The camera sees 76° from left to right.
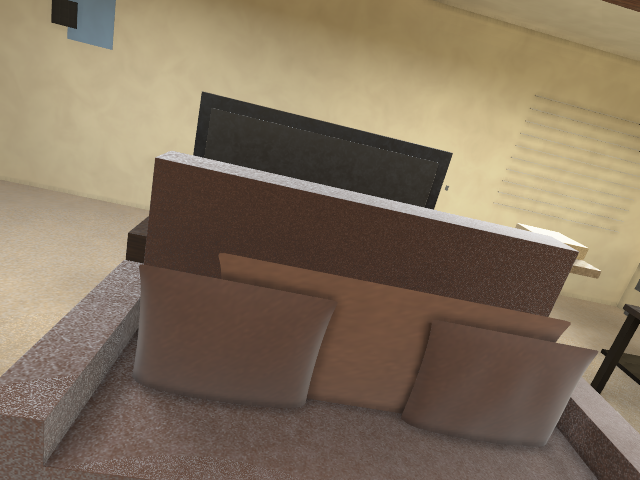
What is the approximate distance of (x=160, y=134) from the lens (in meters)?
4.467

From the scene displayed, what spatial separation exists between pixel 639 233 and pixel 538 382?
16.418 ft

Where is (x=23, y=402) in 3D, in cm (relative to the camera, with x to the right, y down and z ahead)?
(-75.2, 41.2, 103.3)

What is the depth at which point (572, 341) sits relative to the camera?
4081 mm

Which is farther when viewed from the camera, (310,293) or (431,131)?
(431,131)

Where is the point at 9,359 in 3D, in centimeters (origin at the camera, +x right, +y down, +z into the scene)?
(-163.2, 62.8, 214.0)

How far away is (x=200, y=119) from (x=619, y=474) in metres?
2.584

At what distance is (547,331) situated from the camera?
1.488 metres

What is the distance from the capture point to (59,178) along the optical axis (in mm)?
4567

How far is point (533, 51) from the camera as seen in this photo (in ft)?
14.382

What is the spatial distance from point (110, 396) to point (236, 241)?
2.427 ft

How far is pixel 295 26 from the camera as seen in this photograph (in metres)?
4.183

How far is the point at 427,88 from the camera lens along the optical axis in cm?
445.3

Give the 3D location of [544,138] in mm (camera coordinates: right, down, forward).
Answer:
(2593, -1173, 4704)

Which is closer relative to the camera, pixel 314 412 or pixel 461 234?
pixel 314 412

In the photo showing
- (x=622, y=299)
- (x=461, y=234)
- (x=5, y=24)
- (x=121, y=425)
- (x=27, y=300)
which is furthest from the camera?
(x=622, y=299)

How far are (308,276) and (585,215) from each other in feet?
16.359

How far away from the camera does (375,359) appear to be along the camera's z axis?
146.1 centimetres

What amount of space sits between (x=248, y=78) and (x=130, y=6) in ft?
4.288

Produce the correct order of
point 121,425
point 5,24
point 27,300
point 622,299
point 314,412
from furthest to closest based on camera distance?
point 622,299 → point 5,24 → point 27,300 → point 314,412 → point 121,425

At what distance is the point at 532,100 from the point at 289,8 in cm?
283.1

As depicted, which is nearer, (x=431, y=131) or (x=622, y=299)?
(x=431, y=131)

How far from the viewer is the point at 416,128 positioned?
4.590m
